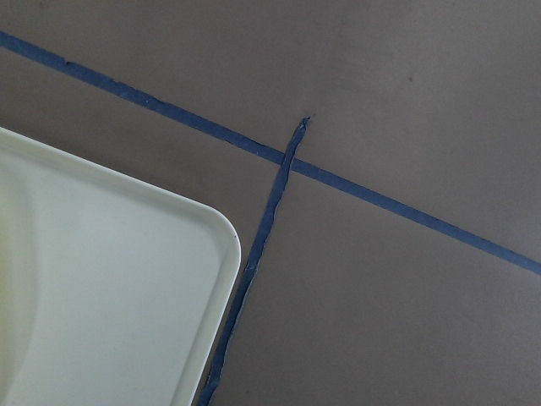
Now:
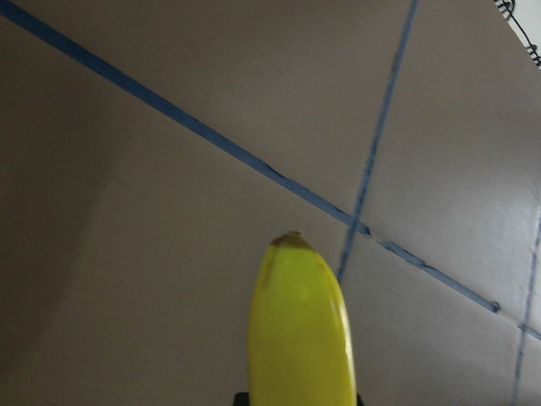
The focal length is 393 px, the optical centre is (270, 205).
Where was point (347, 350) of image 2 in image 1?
out of view
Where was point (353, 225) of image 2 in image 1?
out of view
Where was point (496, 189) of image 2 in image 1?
out of view
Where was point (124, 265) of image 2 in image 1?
[476, 384]
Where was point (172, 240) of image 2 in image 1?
[506, 358]
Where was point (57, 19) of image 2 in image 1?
[412, 197]
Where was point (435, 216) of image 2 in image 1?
out of view
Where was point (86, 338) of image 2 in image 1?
out of view
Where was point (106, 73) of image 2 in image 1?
[447, 229]
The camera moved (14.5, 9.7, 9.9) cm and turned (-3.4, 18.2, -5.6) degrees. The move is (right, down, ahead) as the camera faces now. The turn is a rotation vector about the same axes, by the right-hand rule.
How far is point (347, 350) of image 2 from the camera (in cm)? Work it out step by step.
Match in image 1: out of view, so can't triangulate
Estimated depth ≈ 12.7 cm
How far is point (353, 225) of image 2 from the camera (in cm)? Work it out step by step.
Match in image 1: out of view, so can't triangulate
Estimated depth ≈ 39.1 cm
